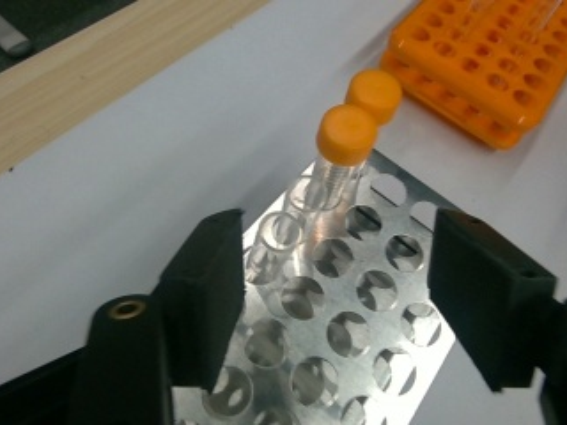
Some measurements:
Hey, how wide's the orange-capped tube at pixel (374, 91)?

about 2.1 cm

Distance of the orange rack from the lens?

about 29.4 cm

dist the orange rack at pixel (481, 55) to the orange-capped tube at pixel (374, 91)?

about 19.7 cm

